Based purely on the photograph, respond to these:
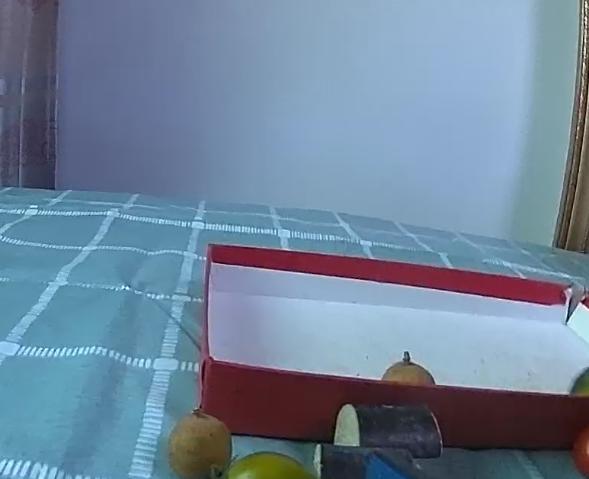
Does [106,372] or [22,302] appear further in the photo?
[22,302]

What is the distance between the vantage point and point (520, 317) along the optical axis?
43.2 centimetres

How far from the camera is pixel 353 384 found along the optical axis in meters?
0.219

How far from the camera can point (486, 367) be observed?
0.338 meters

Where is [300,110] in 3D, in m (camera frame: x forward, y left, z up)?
(1.221, -0.019, 0.280)

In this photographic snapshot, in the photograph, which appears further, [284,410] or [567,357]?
[567,357]

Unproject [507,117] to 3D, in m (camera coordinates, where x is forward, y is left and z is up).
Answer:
(1.152, -0.466, 0.271)

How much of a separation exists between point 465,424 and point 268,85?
1.077 metres

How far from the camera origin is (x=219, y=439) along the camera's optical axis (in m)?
0.191

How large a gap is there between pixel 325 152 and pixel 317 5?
1.068ft

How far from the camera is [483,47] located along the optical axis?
3.720 ft

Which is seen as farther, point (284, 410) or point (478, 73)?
point (478, 73)

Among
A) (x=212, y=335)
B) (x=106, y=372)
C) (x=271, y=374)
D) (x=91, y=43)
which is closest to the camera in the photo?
(x=271, y=374)

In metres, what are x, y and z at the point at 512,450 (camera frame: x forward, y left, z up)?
(0.246, -0.109, -0.095)

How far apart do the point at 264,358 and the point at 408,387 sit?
101mm

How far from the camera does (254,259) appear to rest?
1.293 ft

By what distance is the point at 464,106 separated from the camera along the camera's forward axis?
3.827 feet

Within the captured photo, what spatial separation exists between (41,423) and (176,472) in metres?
0.064

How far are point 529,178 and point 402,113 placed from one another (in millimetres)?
310

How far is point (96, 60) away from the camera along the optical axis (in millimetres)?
1255

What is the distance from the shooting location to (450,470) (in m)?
0.224

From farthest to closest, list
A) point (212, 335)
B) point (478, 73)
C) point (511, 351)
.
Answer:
point (478, 73)
point (511, 351)
point (212, 335)

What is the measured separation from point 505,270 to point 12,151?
1.078m
